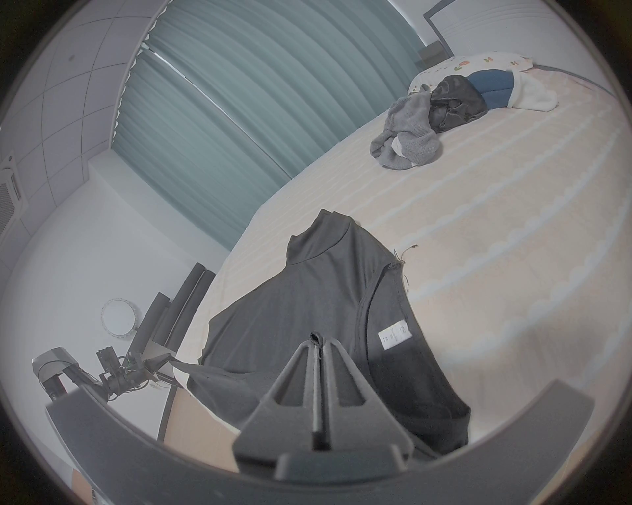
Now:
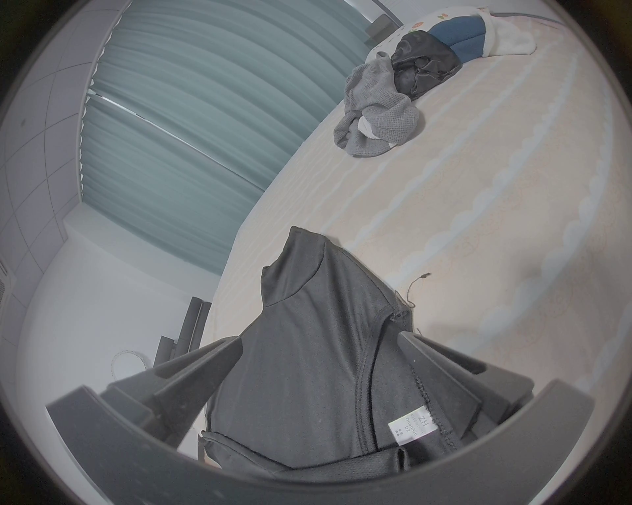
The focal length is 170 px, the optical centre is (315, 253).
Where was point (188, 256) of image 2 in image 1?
[202, 223]
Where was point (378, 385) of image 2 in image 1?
[373, 309]
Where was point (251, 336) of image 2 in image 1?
[269, 287]
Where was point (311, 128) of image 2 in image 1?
[348, 131]
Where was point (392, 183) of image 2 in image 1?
[406, 191]
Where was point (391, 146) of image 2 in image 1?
[413, 165]
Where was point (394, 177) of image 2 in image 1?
[409, 187]
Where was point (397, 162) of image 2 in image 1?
[414, 178]
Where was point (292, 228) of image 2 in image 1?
[322, 210]
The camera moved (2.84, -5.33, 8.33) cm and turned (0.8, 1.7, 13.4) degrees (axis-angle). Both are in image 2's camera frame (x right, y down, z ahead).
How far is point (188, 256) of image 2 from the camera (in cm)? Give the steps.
In image 1: (202, 223)
Lens distortion: too large to triangulate
Depth ≈ 208.6 cm
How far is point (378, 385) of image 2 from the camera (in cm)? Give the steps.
In image 1: (373, 309)
Lens distortion: too large to triangulate
Depth ≈ 10.9 cm
